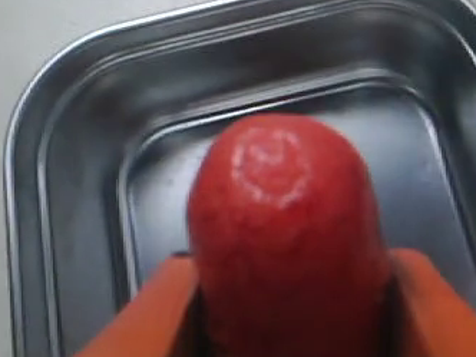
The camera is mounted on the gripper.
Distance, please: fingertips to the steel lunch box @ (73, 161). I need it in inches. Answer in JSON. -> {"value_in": 5.2}
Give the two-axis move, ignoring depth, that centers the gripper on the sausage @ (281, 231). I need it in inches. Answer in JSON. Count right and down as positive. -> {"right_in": -0.1, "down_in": -1.2}
